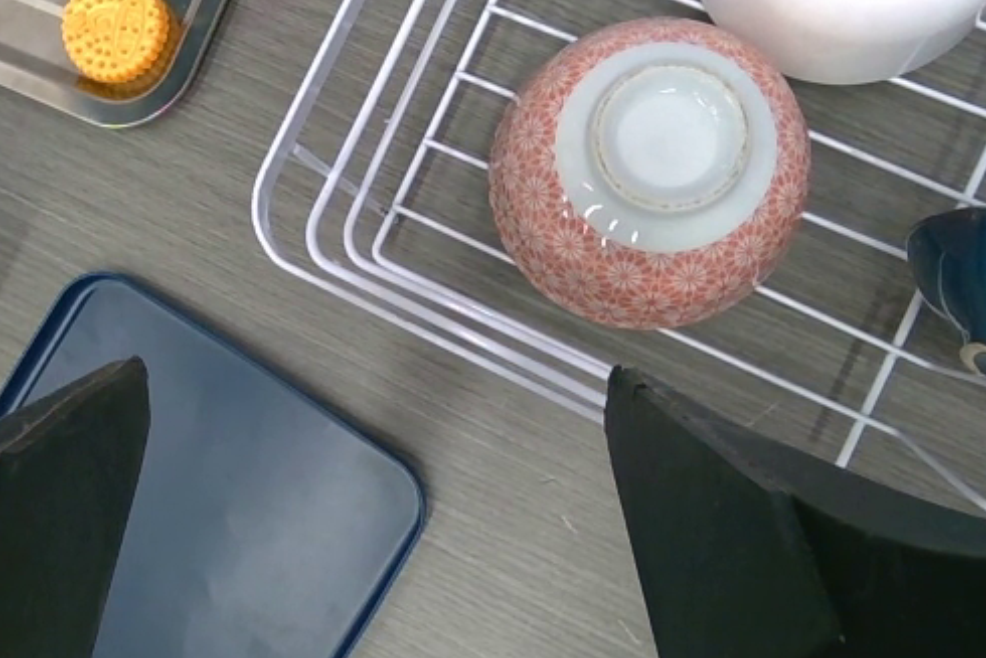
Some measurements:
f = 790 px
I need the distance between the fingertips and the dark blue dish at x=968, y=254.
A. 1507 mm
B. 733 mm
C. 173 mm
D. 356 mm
C
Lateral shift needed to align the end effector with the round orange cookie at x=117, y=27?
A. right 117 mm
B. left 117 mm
B
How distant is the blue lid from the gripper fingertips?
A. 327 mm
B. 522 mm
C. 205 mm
C
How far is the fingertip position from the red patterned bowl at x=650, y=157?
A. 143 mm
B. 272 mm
A
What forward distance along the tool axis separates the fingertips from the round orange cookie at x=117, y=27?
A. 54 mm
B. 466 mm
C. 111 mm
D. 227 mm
D
